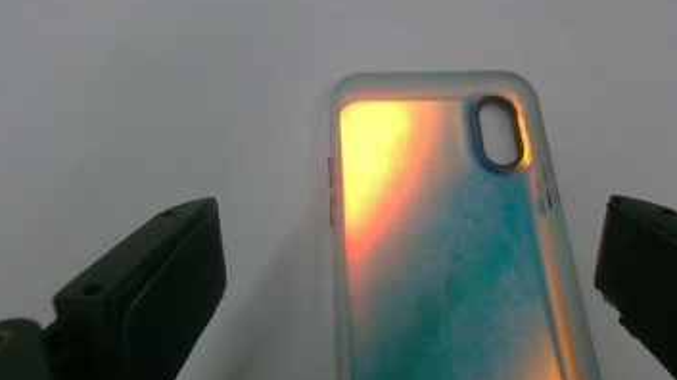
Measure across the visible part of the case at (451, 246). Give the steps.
Real size ≈ 7.9 cm
Edges: (335, 250), (569, 242)
Size in pixels = √((569 - 335)² + (250 - 242)²) = 234 px
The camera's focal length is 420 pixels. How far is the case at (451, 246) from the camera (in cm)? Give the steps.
Distance from the camera = focal length · real size / size in pixels = 420 · 7.9 / 234 = 14.2 cm
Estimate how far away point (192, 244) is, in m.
0.077
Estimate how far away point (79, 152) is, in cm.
13.8
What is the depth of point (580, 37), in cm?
17.8
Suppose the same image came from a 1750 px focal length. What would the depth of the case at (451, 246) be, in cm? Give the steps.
Distance from the camera = focal length · real size / size in pixels = 1750 · 7.9 / 234 = 59.1 cm
